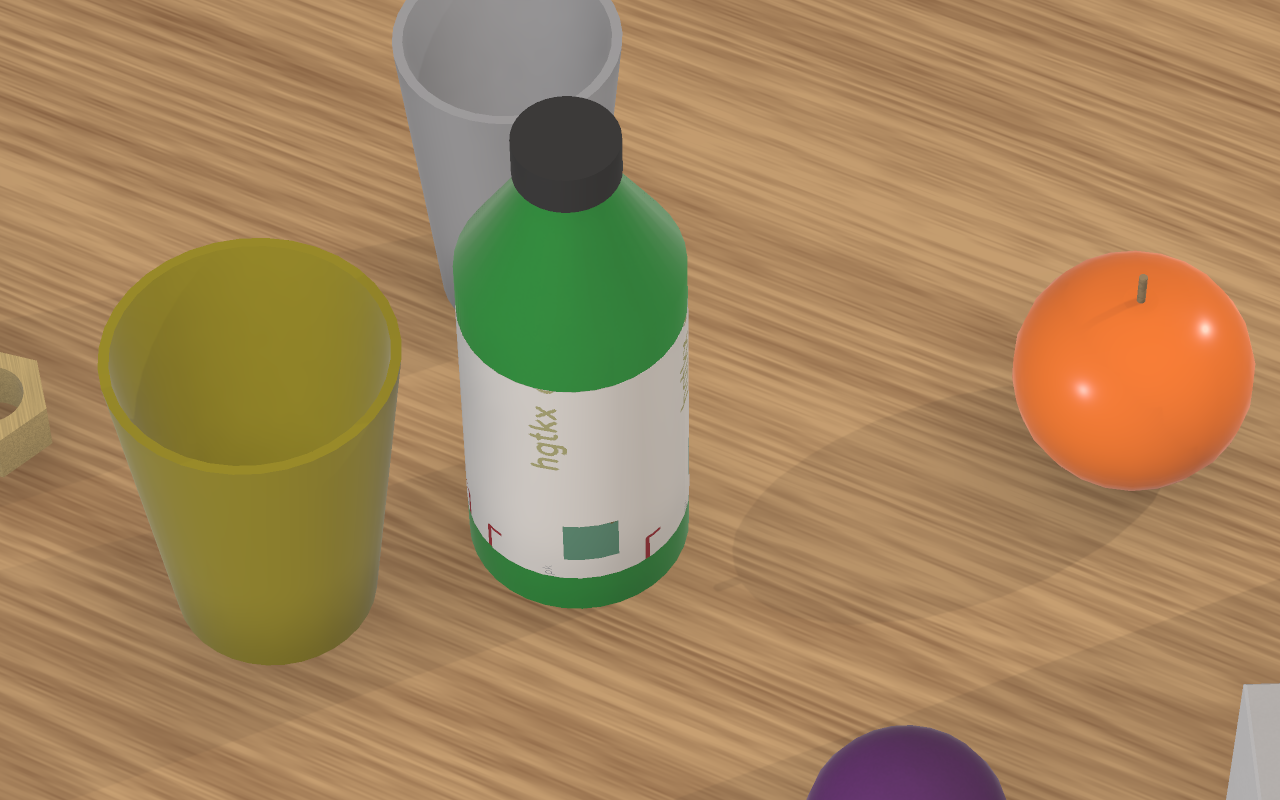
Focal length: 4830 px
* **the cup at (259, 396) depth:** 138 centimeters
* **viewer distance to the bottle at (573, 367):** 131 centimeters
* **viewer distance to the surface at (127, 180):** 150 centimeters
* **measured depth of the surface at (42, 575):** 140 centimeters
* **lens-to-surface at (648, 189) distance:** 149 centimeters
